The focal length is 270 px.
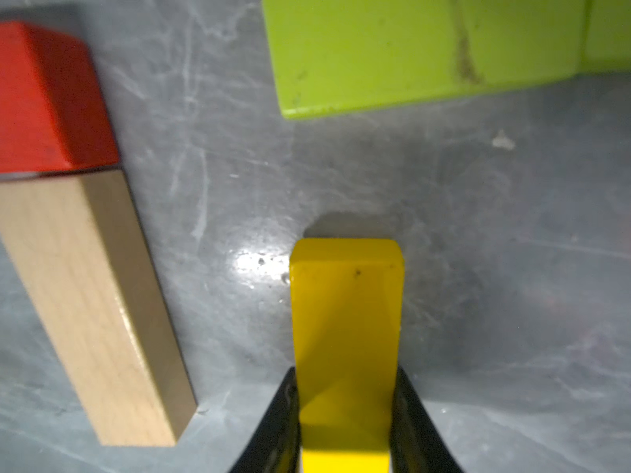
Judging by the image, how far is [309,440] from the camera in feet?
0.28

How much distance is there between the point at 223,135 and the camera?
0.07 meters

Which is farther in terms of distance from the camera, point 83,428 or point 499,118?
point 83,428

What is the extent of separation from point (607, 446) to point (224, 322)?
5.84 inches

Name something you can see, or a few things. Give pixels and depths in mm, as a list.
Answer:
- lime green blocks [419, 53]: 50 mm
- short-looking yellow flat wooden bar [347, 311]: 69 mm

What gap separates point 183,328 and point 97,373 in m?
0.03

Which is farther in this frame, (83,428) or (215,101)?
(83,428)

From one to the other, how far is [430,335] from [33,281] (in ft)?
0.40

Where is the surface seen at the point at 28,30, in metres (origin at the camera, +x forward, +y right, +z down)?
(0.062, -0.062, -0.041)

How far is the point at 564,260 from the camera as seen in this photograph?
0.237 ft

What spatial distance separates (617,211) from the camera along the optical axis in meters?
0.07

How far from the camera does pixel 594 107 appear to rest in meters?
0.06

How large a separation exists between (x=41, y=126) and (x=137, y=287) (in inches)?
1.73

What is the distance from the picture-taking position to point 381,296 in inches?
2.64

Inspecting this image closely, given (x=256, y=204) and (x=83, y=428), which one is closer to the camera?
(x=256, y=204)

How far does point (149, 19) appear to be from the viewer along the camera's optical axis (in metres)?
0.07

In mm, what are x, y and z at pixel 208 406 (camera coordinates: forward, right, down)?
(113, -43, 64)

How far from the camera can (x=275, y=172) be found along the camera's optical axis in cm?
7.6
